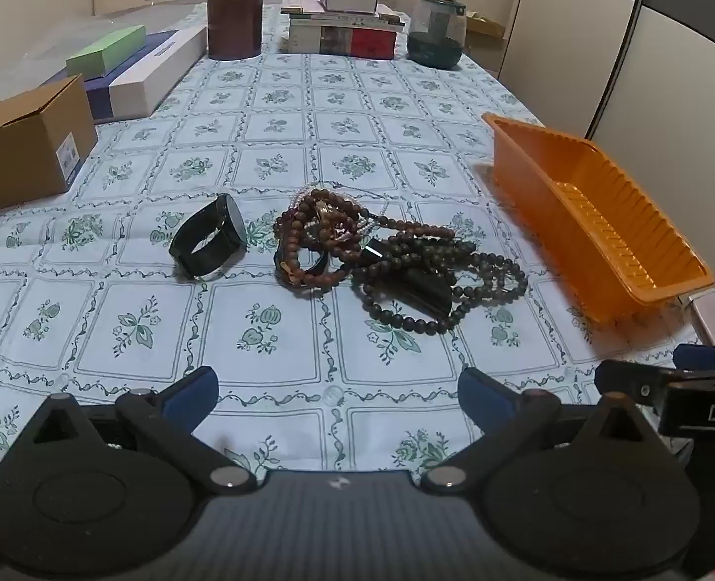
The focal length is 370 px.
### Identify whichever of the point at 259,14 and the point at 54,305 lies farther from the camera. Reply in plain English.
The farther one is the point at 259,14.

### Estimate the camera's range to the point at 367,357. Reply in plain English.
That's 22.4 centimeters.

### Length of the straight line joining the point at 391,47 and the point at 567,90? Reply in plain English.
About 117.8 centimeters.

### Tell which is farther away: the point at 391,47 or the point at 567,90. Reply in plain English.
It would be the point at 567,90.

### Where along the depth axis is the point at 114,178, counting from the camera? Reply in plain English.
I'd estimate 31.5 centimeters.

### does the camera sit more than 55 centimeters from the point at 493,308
nope

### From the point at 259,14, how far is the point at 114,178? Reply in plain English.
My estimate is 48.3 centimeters.

